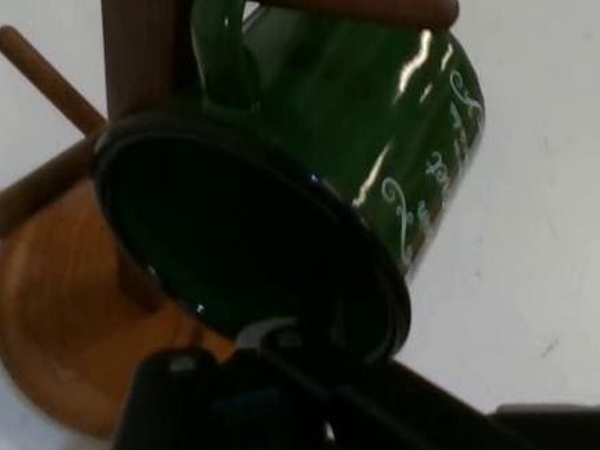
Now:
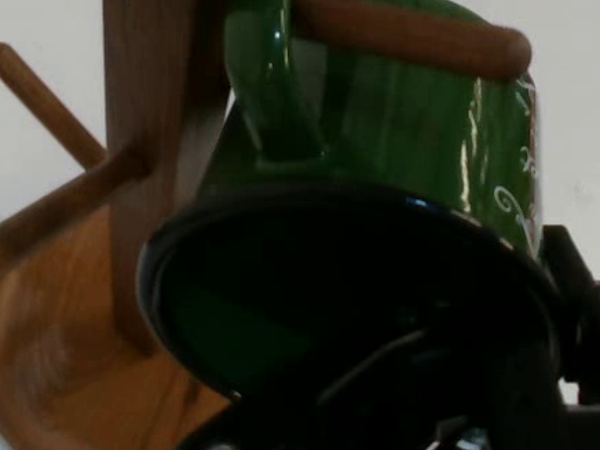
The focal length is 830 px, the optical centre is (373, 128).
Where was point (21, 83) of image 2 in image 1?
[23, 60]
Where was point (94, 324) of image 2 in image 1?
[99, 283]
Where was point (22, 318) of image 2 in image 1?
[32, 281]
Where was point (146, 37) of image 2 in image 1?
[139, 13]
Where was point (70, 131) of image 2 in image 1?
[70, 102]
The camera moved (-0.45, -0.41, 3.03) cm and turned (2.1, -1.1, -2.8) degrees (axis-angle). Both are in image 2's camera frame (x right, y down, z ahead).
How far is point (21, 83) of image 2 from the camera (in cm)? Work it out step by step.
Same point in image 1: (23, 60)
Lens distortion: small
Corrected for the turn = (23, 60) rotated by (-2.1, 1.1, 2.8) degrees = (45, 75)
Parallax in x = 45 - 21 = 24 px
Pixels from centre = 45 - 373 = -328 px
Depth = (focal length * move right - pixels from centre * move ahead) / parallax = (830 * (-0.45) - (-328) * 3.03) / 24 = (-373.5 - (-993.84)) / 24 = 620.34 / 24 = 25.8 cm
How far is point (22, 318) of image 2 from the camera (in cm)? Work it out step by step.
Same point in image 1: (32, 281)
Lens distortion: small
Corrected for the turn = (32, 281) rotated by (-2.1, 1.1, 2.8) degrees = (40, 295)
Parallax in y = 295 - 318 = -23 px
Pixels from centre = 295 - 128 = 167 px
Depth = (focal length * move down - pixels from centre * move ahead) / parallax = (830 * (-0.41) - 167 * 3.03) / (-23) = (-340.3 - 506.01) / (-23) = -846.31 / (-23) = 36.8 cm
